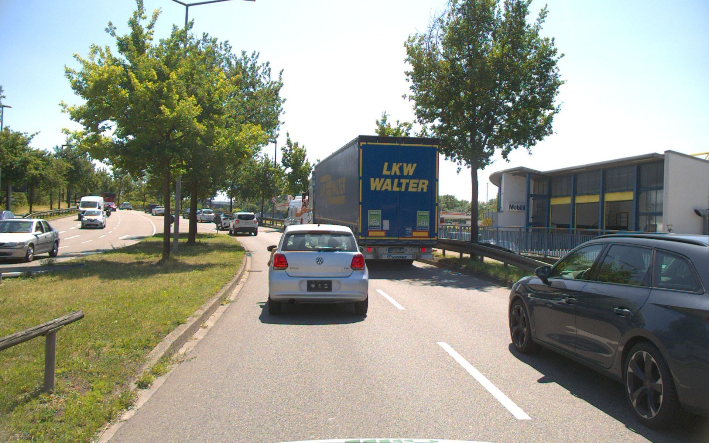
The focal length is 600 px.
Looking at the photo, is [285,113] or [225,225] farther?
[225,225]

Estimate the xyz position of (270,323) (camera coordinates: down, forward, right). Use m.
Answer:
(1.51, 8.95, -1.35)

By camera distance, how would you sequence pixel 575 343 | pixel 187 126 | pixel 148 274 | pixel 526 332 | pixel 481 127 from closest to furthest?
pixel 575 343
pixel 526 332
pixel 148 274
pixel 187 126
pixel 481 127

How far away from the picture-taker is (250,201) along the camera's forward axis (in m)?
76.3

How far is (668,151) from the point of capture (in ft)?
105

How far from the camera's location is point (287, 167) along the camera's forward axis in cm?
5476

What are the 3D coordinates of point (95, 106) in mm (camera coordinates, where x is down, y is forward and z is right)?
(-3066, 17213, -7648)

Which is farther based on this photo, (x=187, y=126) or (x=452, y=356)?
(x=187, y=126)

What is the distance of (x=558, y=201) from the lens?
42387 millimetres

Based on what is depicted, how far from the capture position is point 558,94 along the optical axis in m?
19.5

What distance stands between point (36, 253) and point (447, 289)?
14771 mm

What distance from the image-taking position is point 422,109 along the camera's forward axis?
71.0 feet

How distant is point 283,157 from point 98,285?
4222 cm

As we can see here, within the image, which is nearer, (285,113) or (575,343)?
(575,343)

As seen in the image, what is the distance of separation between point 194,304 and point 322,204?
62.3 ft

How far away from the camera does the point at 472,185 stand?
2031cm

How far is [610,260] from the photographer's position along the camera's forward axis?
5683mm

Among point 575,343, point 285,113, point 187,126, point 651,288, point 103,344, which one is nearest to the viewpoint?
point 651,288

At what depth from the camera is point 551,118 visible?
61.1 feet

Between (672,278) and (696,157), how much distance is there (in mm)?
32017

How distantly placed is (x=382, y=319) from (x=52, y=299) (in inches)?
229

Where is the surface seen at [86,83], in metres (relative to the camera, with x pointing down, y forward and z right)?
(-3.62, 16.89, -7.76)

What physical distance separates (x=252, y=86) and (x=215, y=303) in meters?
20.6
